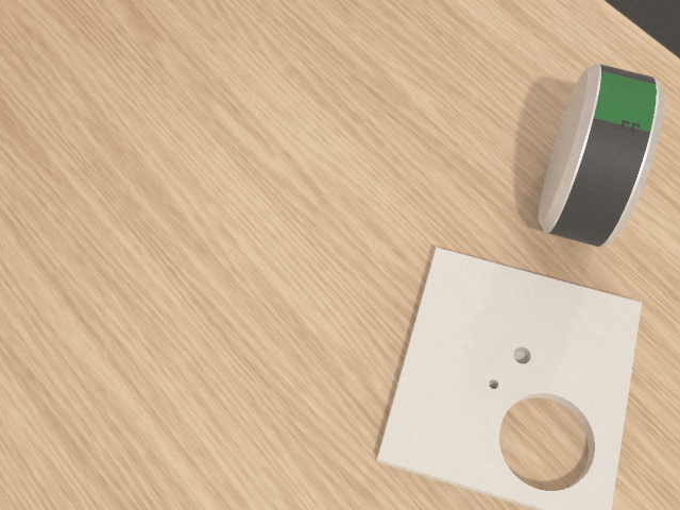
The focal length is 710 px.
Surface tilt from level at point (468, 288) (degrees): 0
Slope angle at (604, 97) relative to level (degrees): 3
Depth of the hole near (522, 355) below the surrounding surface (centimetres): 0.7
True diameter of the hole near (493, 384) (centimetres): 0.5
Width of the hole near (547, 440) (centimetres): 4.4
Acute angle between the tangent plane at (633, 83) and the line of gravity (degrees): 67
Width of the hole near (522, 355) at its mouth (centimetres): 0.8
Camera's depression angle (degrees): 67
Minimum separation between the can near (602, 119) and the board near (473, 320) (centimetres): 2.1
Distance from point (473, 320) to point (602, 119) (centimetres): 11.2
